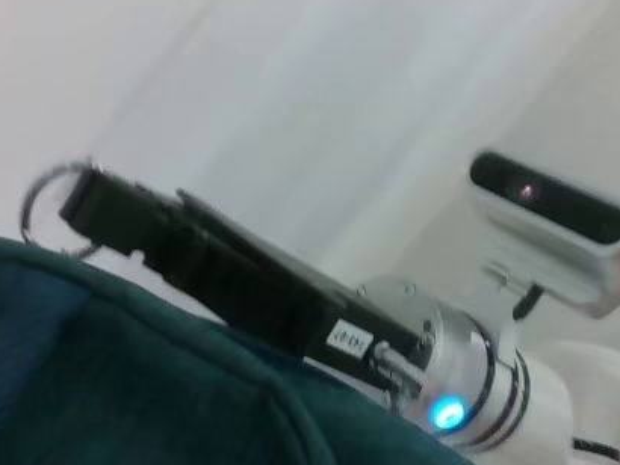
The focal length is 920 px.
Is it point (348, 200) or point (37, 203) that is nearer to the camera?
point (37, 203)

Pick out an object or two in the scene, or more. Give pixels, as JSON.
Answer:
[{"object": "ring", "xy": [43, 197]}]

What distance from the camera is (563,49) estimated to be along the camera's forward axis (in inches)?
64.40

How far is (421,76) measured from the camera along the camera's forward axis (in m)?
1.153

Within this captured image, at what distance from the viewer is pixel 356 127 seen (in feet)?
3.588

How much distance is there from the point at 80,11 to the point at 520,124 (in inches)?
49.54

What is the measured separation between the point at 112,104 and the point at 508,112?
108.8 cm

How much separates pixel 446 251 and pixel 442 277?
0.164 feet

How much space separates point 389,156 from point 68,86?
0.689 metres

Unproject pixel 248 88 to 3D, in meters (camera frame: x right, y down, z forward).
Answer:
(-0.054, -0.127, 0.824)

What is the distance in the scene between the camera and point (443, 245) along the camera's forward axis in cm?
175.4

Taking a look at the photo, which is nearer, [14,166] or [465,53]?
[14,166]

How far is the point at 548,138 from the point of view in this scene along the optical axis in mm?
1728

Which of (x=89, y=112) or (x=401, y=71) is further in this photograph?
(x=401, y=71)

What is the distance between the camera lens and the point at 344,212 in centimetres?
126.9

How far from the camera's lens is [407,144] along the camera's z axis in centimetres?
129.7

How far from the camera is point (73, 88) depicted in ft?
2.071

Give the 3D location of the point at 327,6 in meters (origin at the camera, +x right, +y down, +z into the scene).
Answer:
(0.016, -0.203, 0.840)
